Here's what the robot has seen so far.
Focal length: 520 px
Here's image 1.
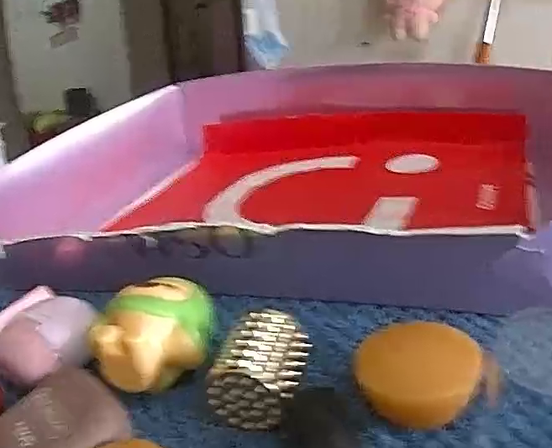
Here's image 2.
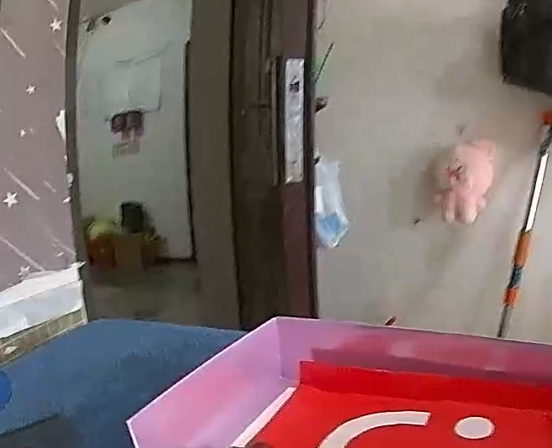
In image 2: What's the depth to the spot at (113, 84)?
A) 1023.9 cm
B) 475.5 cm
B
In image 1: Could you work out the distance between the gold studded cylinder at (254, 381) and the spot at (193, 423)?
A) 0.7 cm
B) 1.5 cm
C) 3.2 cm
C
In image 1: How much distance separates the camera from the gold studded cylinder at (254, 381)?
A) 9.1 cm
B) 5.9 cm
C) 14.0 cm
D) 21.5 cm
C
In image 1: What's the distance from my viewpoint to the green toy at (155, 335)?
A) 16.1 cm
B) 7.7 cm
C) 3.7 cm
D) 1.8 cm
A
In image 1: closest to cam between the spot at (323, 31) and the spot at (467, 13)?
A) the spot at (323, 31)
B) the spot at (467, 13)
B
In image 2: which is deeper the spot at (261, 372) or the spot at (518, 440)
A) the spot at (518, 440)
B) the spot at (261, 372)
B
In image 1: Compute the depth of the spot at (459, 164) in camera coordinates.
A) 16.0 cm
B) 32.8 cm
B
